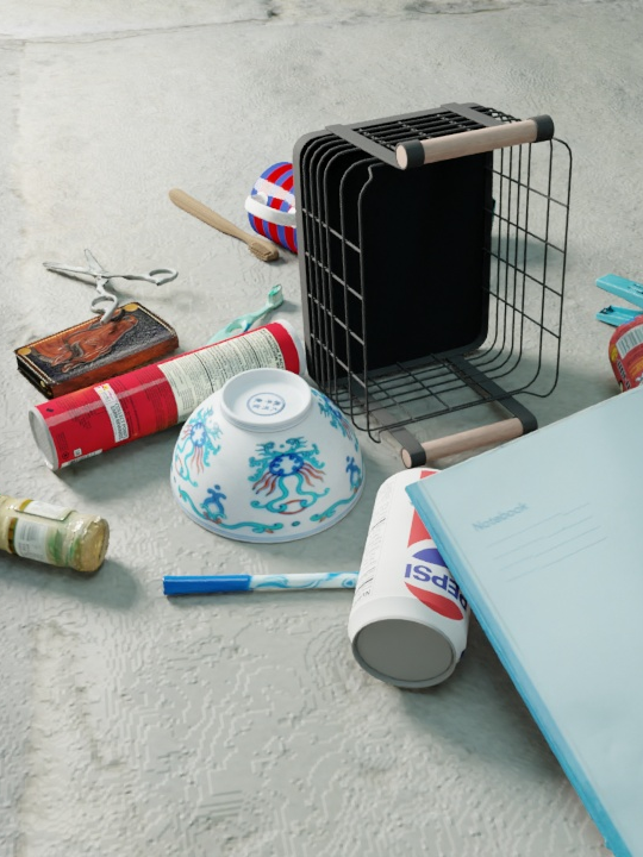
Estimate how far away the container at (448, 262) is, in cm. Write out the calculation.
Edges: (432, 107), (432, 463)
Actual span across the view: about 26.2 cm
Apparent span = 463 - 107 = 356 px
Focal length: about 1090 px
Distance from the camera = focal length * actual span / apparent span = 1090 * 26.2 / 356 = 80.2 cm
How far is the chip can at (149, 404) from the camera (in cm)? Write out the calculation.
Edges: (35, 443), (296, 341)
Actual span across the view: about 21.7 cm
Apparent span = sqrt((296 - 35)^2 + (443 - 341)^2) = 280 px
Distance from the camera = focal length * actual span / apparent span = 1090 * 21.7 / 280 = 84.5 cm
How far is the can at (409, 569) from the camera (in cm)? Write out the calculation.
Edges: (422, 468), (405, 689)
Actual span across the view: about 13.8 cm
Apparent span = sqrt((422 - 405)^2 + (689 - 468)^2) = 222 px
Distance from the camera = focal length * actual span / apparent span = 1090 * 13.8 / 222 = 67.8 cm
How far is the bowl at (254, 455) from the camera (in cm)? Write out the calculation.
Edges: (172, 455), (362, 455)
Actual span across the view: about 13.7 cm
Apparent span = 362 - 172 = 190 px
Distance from the camera = focal length * actual span / apparent span = 1090 * 13.7 / 190 = 78.6 cm
